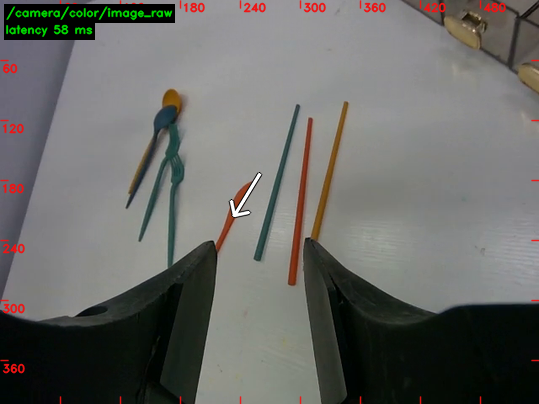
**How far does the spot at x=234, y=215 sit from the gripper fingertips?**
26.1 cm

